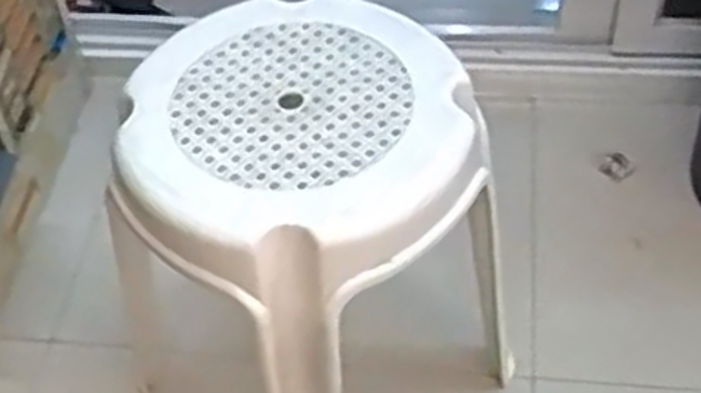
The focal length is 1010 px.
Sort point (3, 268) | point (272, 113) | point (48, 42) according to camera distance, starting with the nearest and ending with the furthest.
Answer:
1. point (272, 113)
2. point (3, 268)
3. point (48, 42)

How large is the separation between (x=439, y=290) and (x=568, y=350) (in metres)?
0.171

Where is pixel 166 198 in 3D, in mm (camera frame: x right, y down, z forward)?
(-151, 2, 822)

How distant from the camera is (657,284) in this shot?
4.170ft

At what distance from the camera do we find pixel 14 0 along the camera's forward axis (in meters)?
1.289

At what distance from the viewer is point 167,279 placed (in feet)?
3.823

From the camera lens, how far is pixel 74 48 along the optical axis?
1498mm

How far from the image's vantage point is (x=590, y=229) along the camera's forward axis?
4.407 ft

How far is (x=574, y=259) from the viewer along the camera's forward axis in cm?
127.8

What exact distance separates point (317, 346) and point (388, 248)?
4.63 inches

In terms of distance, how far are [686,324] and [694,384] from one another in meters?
0.079

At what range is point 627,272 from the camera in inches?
50.49

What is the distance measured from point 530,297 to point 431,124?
428 mm

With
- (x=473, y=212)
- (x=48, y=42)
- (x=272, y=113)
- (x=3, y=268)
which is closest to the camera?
(x=272, y=113)

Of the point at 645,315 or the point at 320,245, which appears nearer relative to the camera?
the point at 320,245

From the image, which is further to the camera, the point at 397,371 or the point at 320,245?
the point at 397,371

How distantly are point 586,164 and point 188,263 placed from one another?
0.758 meters

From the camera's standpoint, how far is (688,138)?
4.848 feet

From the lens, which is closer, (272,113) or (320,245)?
(320,245)

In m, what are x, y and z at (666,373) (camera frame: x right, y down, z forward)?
(0.371, 0.208, 1.193)

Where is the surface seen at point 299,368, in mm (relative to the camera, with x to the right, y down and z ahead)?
(-46, 154, 893)

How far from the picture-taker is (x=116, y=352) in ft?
4.015

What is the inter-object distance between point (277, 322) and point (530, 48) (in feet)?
2.753
